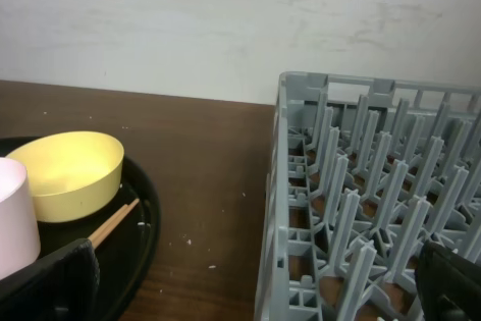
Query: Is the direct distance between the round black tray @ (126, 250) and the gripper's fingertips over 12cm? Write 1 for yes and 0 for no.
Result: 1
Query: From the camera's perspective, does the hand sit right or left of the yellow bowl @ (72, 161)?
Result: right
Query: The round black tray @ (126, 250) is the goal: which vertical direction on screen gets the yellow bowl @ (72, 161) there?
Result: down
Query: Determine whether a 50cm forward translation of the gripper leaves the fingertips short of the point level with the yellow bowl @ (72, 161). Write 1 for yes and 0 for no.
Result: 0
